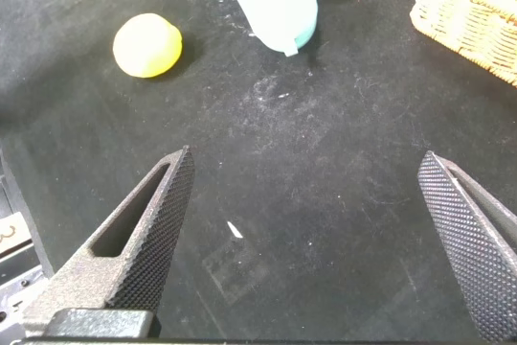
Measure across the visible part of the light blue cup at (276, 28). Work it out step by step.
Physical size ≈ 6.8 cm
Edge pixels: (252, 28), (315, 28)
Size in the image = 315 - 252 = 63 px
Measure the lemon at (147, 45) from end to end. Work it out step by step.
Physical size ≈ 7.9 cm
Edge pixels: (123, 70), (169, 23)
Size in the image = √((169 - 123)² + (70 - 23)²) = 66 px
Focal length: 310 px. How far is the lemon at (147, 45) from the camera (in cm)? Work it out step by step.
Depth = focal length · physical size / size in the image = 310 · 7.9 / 66 = 37.1 cm
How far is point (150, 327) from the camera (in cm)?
7.1
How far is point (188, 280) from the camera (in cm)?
29.6
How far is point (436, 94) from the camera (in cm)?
28.7
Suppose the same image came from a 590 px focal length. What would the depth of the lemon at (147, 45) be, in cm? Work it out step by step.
Depth = focal length · physical size / size in the image = 590 · 7.9 / 66 = 70.6 cm
